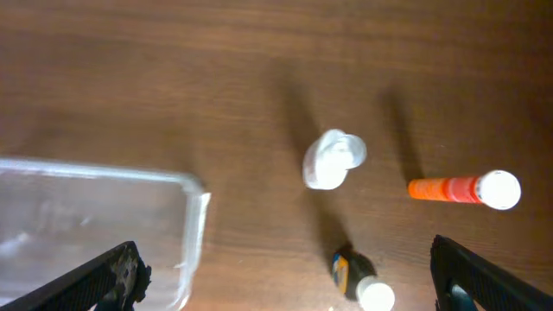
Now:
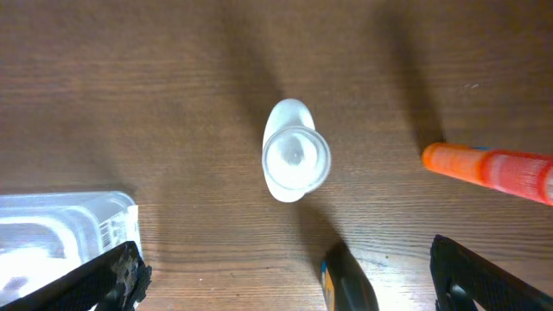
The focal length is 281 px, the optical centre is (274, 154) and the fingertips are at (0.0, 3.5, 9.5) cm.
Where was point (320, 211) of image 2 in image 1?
[335, 218]
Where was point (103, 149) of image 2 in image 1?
[190, 153]
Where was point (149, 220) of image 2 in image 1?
[210, 209]
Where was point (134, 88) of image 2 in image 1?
[219, 116]
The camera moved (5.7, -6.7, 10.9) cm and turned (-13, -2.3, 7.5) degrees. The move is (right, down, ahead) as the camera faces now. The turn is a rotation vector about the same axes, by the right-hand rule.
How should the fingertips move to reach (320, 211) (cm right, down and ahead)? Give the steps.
Same point in image 1: (335, 218)
Lens distortion: small
Corrected for the turn = (335, 218) rotated by (13, 2.3, -7.5) degrees = (349, 145)
Shift in y = 145 - 211 = -66 px
Pixels from centre = 145 - 154 = -9 px
Depth = (focal length · move down - pixels from centre · move ahead) / shift = (281 · (-6.7) - (-9) · 10.9) / (-66) = (-1882.7 - (-98.1)) / (-66) = -1784.6 / (-66) = 27.0 cm
Right of the camera = (x - centre x) · depth / focal length = (320 - 274) · 27.0 / 281 = 4.4 cm
Down from the camera = (y - centre y) · depth / focal length = (211 - 154) · 27.0 / 281 = 5.5 cm
From the fingertips = (right, down, depth) - fingertips = (4.4, 5.5, 27.0) - (0.0, 3.5, 9.5) = (4.4, 2.0, 17.5) cm
Between the fingers? no
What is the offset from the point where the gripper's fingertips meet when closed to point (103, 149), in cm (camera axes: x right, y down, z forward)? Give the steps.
Same point in image 1: (190, 153)
Lens distortion: small
Corrected for the turn = (190, 153) rotated by (13, 2.3, -7.5) degrees = (197, 99)
Shift in x = 197 - 103 = 94 px
Pixels from centre = 197 - 274 = -77 px
Depth = (focal length · move right - pixels from centre · move ahead) / shift = (281 · 5.7 - (-77) · 10.9) / 94 = (1601.7 - (-839.3)) / 94 = 2441 / 94 = 26.0 cm
Right of the camera = (x - centre x) · depth / focal length = (103 - 274) · 26.0 / 281 = -15.8 cm
Down from the camera = (y - centre y) · depth / focal length = (149 - 154) · 26.0 / 281 = -0.5 cm
From the fingertips = (right, down, depth) - fingertips = (-15.8, -0.5, 26.0) - (0.0, 3.5, 9.5) = (-15.8, -4.0, 16.5) cm
Between the fingers? no
